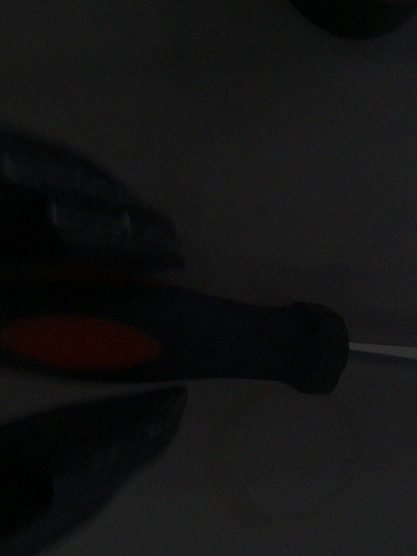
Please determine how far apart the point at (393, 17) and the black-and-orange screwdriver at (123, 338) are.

Roughly 0.103 meters

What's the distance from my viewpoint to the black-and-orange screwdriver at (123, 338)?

Roughly 0.083 meters

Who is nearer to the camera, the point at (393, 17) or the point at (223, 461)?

The point at (393, 17)

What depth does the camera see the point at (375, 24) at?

Roughly 0.099 meters

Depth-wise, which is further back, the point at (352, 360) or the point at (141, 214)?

The point at (352, 360)

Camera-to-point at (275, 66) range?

Roughly 0.103 meters

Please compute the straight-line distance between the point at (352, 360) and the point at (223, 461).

Roughly 0.051 meters

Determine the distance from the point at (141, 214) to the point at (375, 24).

Roughly 0.080 meters

